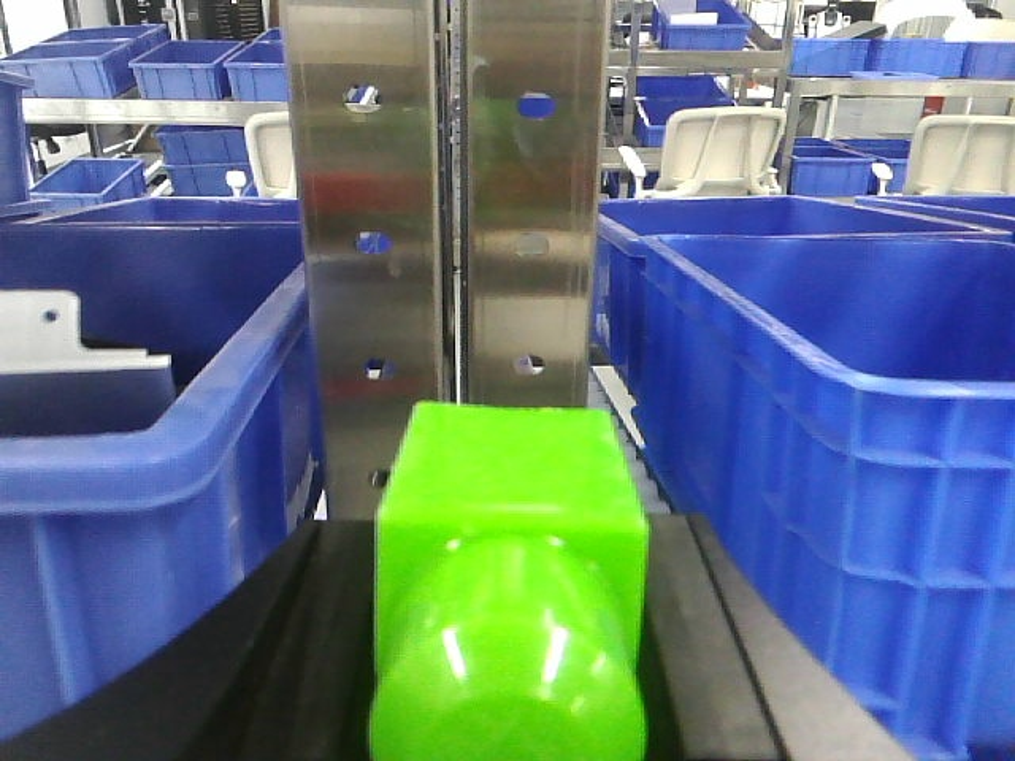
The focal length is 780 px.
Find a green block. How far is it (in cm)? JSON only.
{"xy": [508, 609], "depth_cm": 7.9}
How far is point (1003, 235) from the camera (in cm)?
68.0
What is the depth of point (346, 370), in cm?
28.6
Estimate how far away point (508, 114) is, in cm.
25.6
